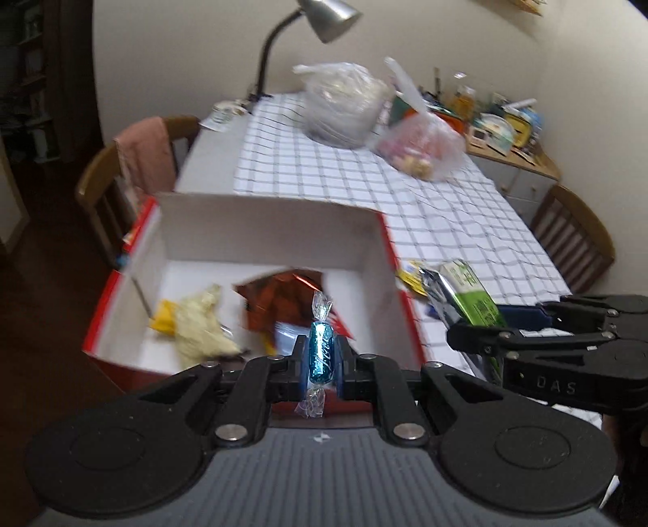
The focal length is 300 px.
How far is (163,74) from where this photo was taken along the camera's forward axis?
30.81 inches

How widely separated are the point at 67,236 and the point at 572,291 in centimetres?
249.4

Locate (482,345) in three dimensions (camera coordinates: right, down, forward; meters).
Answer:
(0.094, 0.045, 0.156)

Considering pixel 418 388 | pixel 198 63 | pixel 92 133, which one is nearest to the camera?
pixel 418 388

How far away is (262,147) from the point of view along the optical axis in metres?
0.65

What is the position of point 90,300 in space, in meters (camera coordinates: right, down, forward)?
(-1.019, 0.136, 1.052)

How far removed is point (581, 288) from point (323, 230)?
3.738ft

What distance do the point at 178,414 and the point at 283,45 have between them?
3.562 feet

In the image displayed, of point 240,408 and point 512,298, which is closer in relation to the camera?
point 240,408

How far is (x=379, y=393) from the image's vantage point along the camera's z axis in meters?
0.08

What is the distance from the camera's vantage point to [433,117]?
23.45 inches

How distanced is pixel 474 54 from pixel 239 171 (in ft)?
3.51

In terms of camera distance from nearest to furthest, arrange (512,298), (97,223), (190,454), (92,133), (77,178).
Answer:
(190,454) → (512,298) → (97,223) → (77,178) → (92,133)

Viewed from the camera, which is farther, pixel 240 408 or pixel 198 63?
pixel 198 63

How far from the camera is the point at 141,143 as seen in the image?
1.998 feet

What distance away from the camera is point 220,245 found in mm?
382

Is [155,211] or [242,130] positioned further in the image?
[242,130]

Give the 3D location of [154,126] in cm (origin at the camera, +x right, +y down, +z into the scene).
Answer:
(-42.9, -36.7, 63.0)

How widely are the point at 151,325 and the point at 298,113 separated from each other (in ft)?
2.42

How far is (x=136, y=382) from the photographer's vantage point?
20.0 cm

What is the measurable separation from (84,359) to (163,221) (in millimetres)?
988

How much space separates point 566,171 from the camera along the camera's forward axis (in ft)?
3.11

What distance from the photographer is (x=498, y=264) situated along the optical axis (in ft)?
1.67
